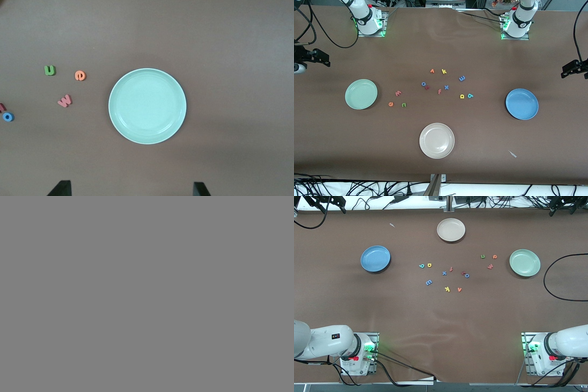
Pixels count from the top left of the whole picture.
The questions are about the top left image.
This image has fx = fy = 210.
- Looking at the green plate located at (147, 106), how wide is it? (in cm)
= 19.9
